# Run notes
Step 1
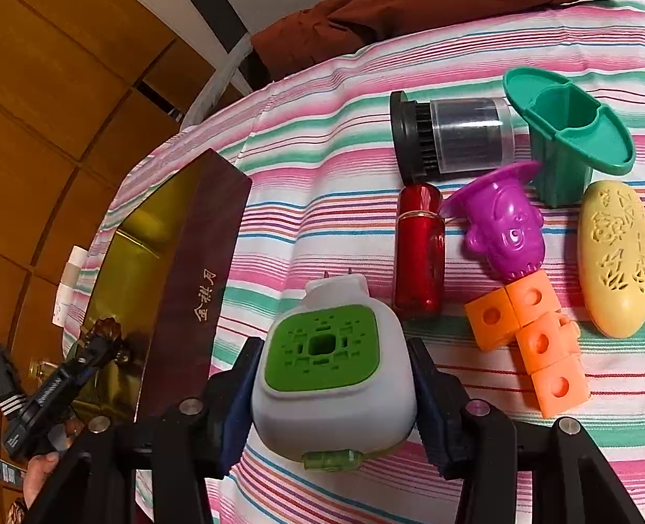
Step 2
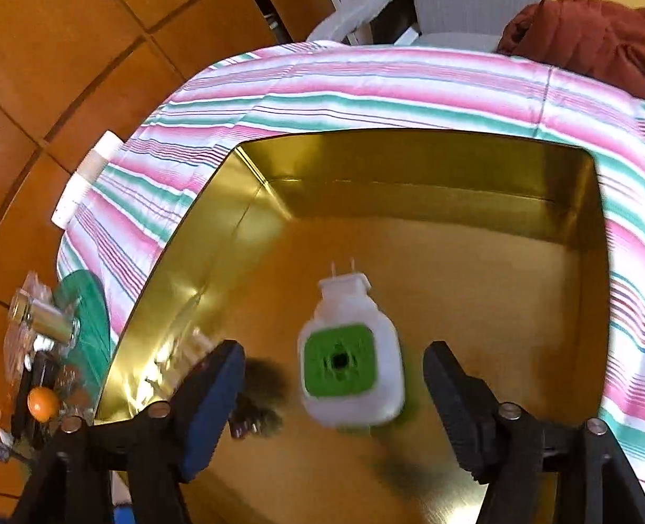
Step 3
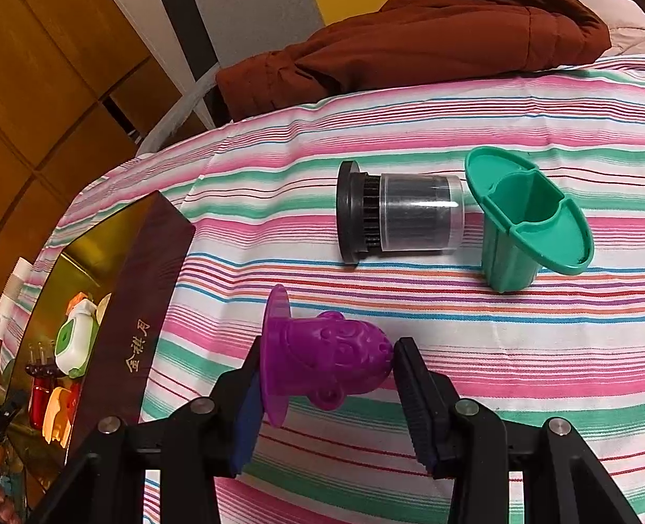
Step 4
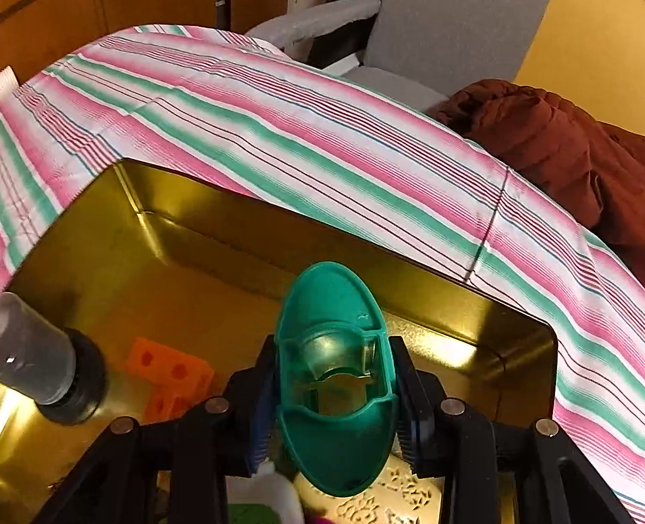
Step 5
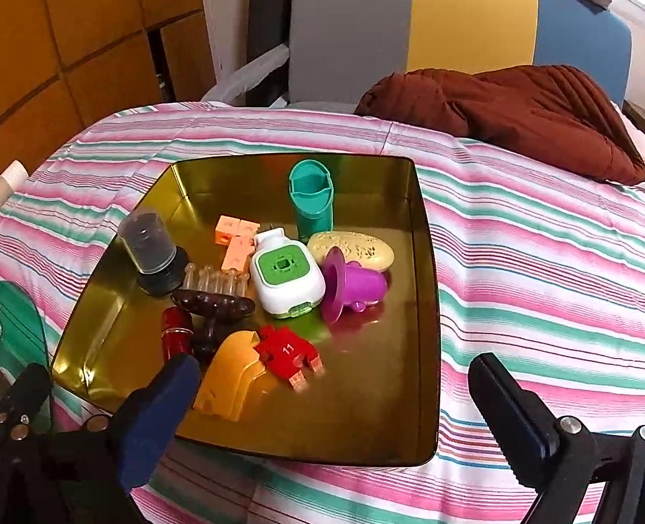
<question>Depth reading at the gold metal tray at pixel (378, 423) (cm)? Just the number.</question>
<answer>20</answer>
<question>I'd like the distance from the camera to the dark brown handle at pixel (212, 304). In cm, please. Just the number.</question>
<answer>20</answer>
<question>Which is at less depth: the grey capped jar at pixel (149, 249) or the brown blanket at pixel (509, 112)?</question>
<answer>grey capped jar</answer>
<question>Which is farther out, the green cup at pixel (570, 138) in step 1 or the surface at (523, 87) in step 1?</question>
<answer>surface at (523, 87) in step 1</answer>
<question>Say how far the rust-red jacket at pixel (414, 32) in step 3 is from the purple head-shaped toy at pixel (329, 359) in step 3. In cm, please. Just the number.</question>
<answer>31</answer>
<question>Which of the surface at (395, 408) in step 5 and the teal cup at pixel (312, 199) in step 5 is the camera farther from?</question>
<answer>teal cup at pixel (312, 199) in step 5</answer>
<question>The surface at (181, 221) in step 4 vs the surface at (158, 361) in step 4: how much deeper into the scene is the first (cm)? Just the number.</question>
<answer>6</answer>
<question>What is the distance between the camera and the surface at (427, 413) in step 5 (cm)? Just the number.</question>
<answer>17</answer>
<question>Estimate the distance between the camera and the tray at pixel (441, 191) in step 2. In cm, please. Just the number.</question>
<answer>21</answer>
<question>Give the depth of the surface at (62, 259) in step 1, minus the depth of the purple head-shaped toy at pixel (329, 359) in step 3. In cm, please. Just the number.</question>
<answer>68</answer>
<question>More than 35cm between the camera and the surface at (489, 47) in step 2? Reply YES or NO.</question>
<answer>YES</answer>
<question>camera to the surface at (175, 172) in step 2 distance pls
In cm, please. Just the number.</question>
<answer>40</answer>
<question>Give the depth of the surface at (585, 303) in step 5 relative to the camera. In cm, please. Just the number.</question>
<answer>24</answer>
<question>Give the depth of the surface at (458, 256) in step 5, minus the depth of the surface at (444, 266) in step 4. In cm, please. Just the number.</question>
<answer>9</answer>
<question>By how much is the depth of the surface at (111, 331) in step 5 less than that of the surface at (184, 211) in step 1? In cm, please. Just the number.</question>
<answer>12</answer>
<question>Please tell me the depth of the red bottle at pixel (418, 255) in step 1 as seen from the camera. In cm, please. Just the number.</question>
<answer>15</answer>
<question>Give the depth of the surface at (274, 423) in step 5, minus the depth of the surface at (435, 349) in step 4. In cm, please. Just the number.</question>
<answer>3</answer>
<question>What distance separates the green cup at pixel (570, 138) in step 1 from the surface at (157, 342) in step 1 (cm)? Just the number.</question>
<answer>25</answer>
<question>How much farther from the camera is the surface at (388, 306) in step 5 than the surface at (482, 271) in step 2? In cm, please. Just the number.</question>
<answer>8</answer>
